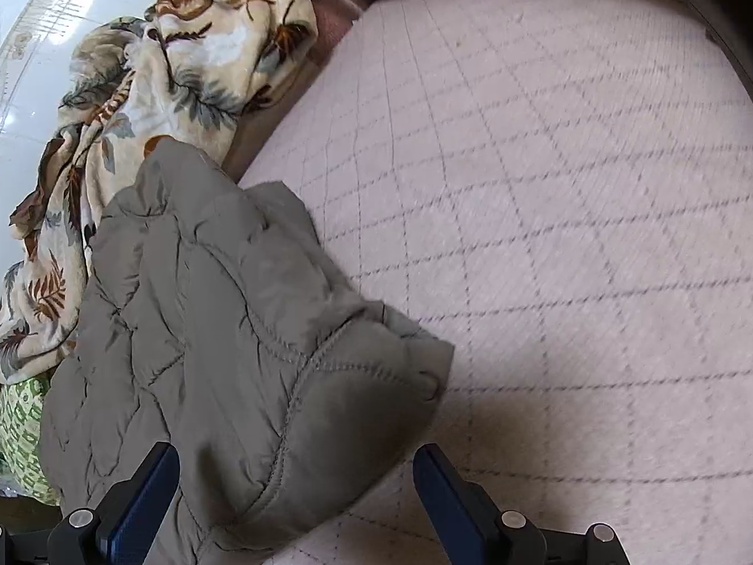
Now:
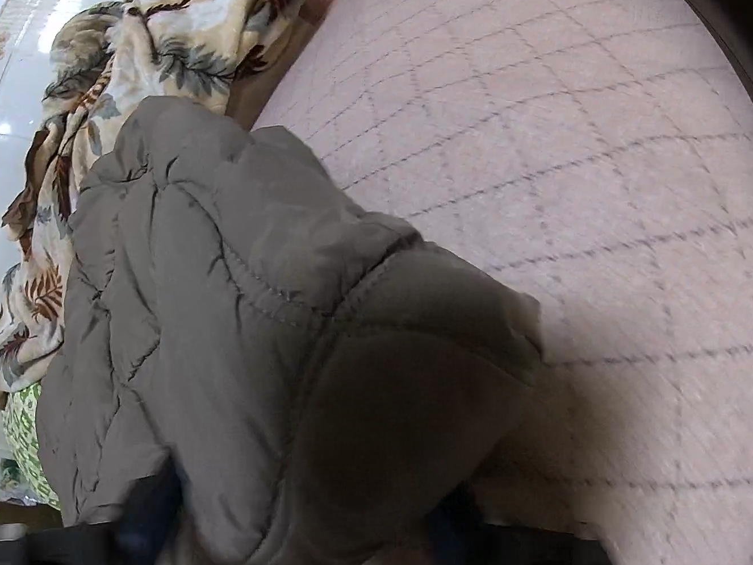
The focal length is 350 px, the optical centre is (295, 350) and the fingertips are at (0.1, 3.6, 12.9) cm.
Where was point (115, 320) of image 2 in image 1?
[137, 337]
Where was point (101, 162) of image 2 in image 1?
[122, 194]
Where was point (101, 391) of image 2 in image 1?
[124, 392]
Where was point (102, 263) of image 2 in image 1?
[122, 285]
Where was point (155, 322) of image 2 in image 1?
[177, 344]
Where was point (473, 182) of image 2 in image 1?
[423, 250]
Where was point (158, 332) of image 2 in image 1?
[179, 351]
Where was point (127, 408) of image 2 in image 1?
[147, 407]
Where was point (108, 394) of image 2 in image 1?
[130, 395]
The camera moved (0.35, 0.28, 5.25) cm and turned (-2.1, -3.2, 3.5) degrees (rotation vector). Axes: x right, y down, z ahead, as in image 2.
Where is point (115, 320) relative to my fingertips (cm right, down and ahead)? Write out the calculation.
In image 1: (137, 337)
Lens distortion: too large to triangulate
Estimated depth ≈ 15.6 cm
Right of the camera ≈ -8.9 cm
Down from the camera ≈ -1.5 cm
Offset = (right, down, depth) - fingertips = (-8.9, -1.5, 15.6) - (0.1, 3.6, 12.9) = (-9.0, -5.1, 2.7) cm
Is that point where the fingertips would close? no
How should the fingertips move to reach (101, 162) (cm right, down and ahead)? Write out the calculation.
In image 1: (122, 194)
Lens distortion: too large to triangulate
Estimated depth ≈ 19.1 cm
Right of the camera ≈ -13.6 cm
Down from the camera ≈ -13.2 cm
Offset = (right, down, depth) - fingertips = (-13.6, -13.2, 19.1) - (0.1, 3.6, 12.9) = (-13.7, -16.8, 6.2) cm
Is that point where the fingertips would close? no
